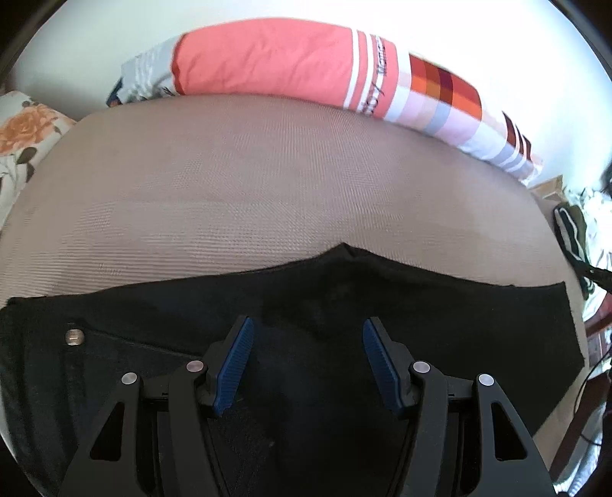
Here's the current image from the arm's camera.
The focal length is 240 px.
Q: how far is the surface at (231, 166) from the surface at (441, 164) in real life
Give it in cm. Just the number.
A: 32.4
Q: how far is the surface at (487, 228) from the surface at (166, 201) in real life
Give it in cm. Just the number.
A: 39.4
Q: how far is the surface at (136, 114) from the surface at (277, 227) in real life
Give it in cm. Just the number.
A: 33.4
